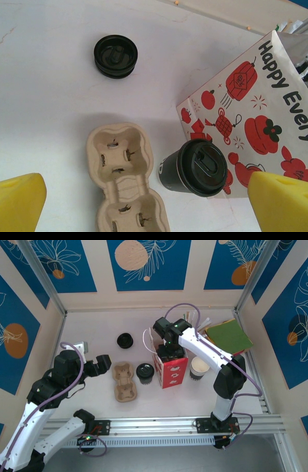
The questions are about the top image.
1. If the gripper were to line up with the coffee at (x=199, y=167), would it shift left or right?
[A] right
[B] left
[A] right
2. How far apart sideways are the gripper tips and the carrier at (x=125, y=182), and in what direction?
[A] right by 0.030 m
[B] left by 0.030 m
[B] left by 0.030 m
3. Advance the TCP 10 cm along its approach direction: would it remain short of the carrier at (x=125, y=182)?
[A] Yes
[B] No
[A] Yes
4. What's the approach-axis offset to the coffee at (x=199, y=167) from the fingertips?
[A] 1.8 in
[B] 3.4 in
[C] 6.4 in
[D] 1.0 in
[C] 6.4 in
